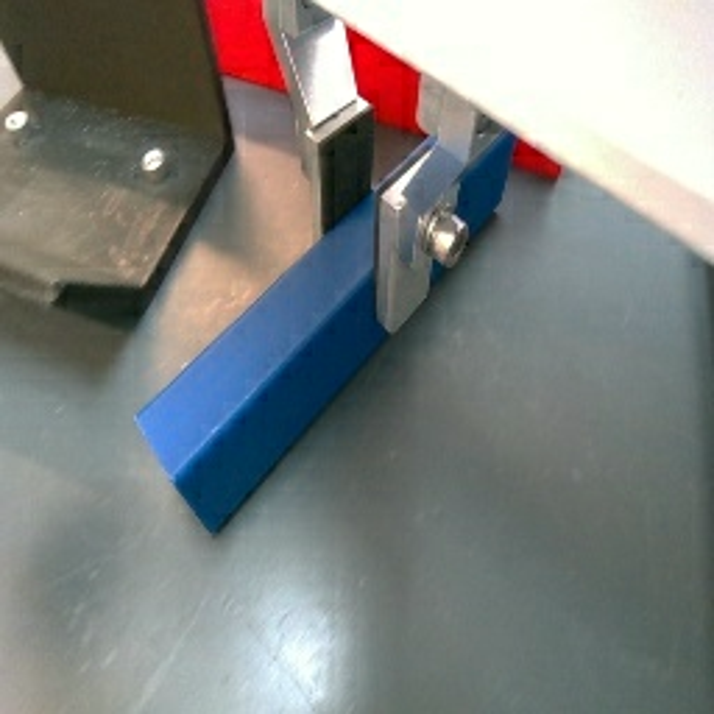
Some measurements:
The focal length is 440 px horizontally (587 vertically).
**Question:** How far off is the spot at pixel (x=54, y=132) from whoever took this picture?
**Answer:** Around 8.2 inches.

**Question:** am i right that the spot at pixel (x=467, y=372) is further from camera than the spot at pixel (x=391, y=651)
Yes or no?
**Answer:** Yes.

**Question:** what's the real distance the spot at pixel (x=391, y=651) to the spot at pixel (x=48, y=386)
**Answer:** Around 5.4 inches.

**Question:** How far is the spot at pixel (x=54, y=132) from the spot at pixel (x=23, y=394)?
**Answer:** Around 4.2 inches.

